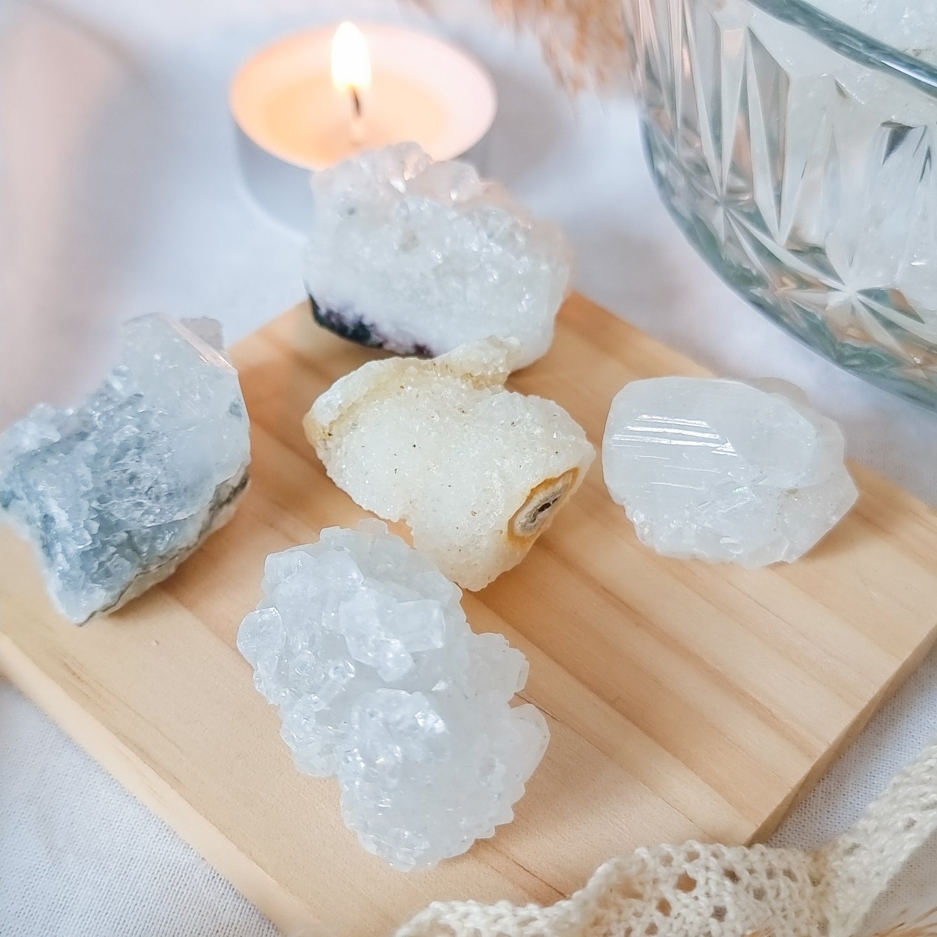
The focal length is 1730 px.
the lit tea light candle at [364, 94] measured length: 4.0 cm
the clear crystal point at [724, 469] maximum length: 3.0 cm
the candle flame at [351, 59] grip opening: 0.6 cm
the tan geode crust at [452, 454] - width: 3.0 cm
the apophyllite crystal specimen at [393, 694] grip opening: 2.4 cm
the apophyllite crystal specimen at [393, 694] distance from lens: 17.3 cm
